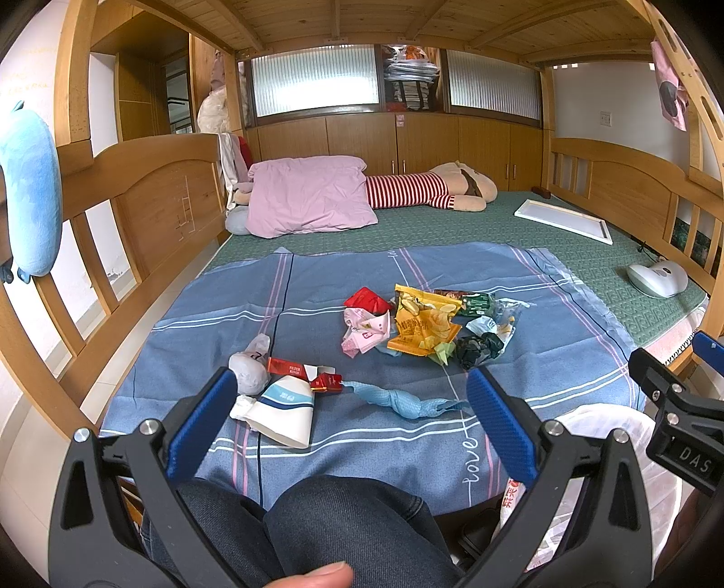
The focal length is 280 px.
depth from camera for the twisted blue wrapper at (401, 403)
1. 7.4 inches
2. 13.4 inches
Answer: 2.
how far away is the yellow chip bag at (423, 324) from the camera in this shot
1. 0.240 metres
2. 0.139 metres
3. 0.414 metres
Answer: 3.
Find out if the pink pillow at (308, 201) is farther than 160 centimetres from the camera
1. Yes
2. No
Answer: 2.
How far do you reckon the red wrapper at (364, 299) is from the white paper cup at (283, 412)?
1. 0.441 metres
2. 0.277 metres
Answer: 2.
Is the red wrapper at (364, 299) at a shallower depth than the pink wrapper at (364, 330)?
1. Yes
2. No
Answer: 2.
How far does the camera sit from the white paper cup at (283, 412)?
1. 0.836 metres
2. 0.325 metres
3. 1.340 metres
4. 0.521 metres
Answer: 2.
